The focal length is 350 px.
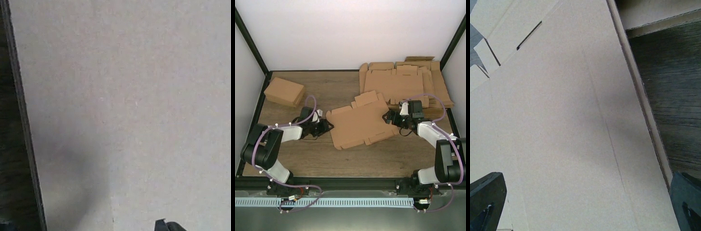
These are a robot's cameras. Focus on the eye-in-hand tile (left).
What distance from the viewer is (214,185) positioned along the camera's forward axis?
166 millimetres

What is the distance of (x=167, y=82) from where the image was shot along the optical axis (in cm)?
13.1

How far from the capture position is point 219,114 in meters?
0.161

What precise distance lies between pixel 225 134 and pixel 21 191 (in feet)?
0.342

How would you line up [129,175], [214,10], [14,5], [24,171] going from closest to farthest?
[14,5], [24,171], [129,175], [214,10]

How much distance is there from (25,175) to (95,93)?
3.1cm

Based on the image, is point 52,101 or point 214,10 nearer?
point 52,101

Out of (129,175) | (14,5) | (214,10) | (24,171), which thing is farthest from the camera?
(214,10)

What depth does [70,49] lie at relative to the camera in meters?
0.091

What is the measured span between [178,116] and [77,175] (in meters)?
0.055

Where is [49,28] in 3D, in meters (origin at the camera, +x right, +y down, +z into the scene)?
(-0.016, -0.021, 0.086)

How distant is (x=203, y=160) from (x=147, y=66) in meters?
0.057

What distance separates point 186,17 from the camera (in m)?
0.133

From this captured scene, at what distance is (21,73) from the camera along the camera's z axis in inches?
3.23

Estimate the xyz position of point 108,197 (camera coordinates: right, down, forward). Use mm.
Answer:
(-2, 26, 113)

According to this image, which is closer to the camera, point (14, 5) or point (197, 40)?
point (14, 5)

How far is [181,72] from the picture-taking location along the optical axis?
0.136 metres

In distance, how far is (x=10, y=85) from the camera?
0.304 ft

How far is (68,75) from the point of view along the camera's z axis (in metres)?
0.093

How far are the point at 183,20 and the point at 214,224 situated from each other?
3.87 inches

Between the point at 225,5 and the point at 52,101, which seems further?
the point at 225,5

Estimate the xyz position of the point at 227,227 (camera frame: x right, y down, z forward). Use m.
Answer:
(0.056, 0.056, 0.182)
